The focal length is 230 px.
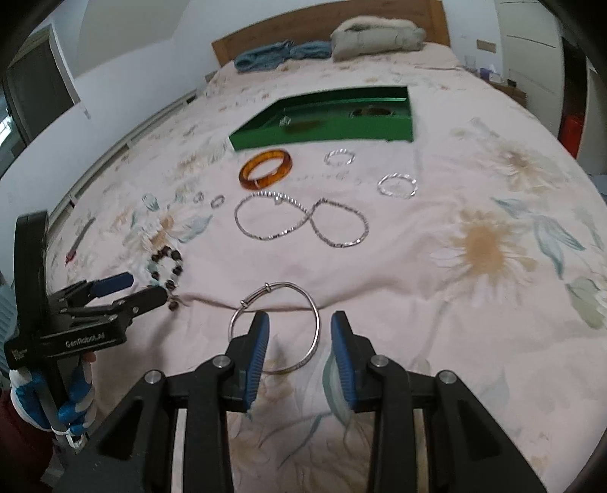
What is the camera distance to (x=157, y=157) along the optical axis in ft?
1.907

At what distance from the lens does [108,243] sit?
32.1 cm

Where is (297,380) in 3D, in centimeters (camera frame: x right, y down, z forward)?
(-0.2, 8.0, 13.4)

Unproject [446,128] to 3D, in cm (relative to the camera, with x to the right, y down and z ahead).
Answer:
(21.5, -18.7, 25.6)

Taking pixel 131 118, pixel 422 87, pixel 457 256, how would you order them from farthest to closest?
pixel 131 118 > pixel 422 87 > pixel 457 256

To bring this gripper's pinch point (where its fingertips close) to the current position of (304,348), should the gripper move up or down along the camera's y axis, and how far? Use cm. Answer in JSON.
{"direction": "down", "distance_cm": 2.6}

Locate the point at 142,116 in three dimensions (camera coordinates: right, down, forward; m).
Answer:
(-1.337, -1.177, 1.369)

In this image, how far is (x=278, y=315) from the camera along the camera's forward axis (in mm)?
167

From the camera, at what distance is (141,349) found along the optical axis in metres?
0.176

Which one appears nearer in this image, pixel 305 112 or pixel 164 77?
pixel 305 112

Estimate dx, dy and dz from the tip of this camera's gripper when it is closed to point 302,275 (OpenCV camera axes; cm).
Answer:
(0.0, -2.1, 5.1)

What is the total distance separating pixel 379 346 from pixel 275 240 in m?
0.128

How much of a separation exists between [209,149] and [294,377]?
455 millimetres

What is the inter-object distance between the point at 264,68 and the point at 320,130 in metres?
1.380

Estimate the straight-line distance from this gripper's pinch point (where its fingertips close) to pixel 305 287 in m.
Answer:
0.045

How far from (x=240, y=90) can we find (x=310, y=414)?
4.493 feet

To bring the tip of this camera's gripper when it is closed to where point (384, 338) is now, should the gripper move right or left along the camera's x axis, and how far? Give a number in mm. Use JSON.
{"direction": "right", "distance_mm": 51}

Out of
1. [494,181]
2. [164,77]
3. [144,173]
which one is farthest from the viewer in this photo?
[164,77]

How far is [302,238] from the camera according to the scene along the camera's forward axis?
203mm

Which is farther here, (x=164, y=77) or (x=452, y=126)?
(x=164, y=77)

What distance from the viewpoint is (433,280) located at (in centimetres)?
14.1

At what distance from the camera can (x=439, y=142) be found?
0.778 feet

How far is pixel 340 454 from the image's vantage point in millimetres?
96

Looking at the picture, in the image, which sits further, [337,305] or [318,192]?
[318,192]

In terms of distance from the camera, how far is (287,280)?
0.181 m

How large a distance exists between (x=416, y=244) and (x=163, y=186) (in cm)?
43.2

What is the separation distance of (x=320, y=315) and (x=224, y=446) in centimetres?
11.9
